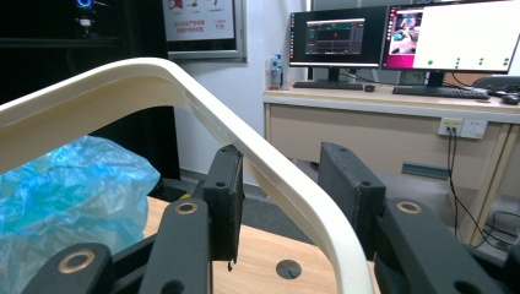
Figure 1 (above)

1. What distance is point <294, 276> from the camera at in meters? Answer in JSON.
{"value_m": 0.50}
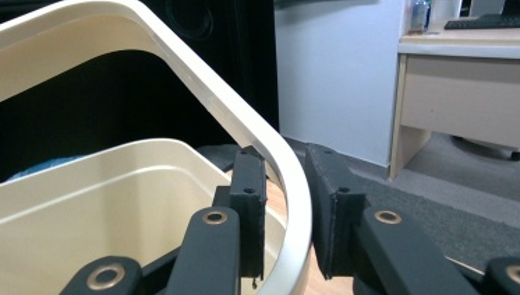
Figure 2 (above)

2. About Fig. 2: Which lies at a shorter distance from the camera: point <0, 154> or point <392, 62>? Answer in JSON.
{"value": "point <0, 154>"}
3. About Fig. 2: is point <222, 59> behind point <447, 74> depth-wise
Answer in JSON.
{"value": true}
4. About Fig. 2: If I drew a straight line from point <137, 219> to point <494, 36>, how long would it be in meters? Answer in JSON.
{"value_m": 1.42}
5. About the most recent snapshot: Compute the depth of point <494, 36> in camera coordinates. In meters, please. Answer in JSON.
{"value_m": 1.14}
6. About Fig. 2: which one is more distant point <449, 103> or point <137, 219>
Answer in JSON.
{"value": "point <449, 103>"}
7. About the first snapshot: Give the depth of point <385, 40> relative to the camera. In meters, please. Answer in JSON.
{"value_m": 1.55}
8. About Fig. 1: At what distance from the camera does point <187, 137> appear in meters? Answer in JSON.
{"value_m": 1.96}
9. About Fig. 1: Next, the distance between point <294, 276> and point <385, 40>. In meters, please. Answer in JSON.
{"value_m": 1.52}
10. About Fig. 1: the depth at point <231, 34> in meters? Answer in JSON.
{"value_m": 1.53}
